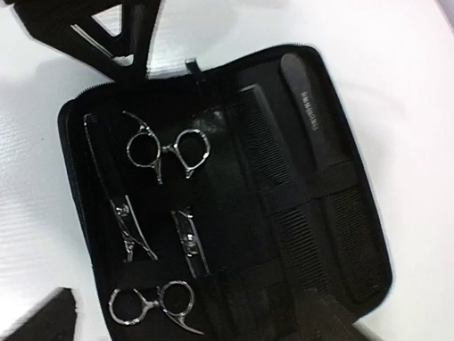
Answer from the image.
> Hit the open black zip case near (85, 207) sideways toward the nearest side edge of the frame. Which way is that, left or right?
left
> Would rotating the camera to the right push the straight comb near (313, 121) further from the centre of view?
no
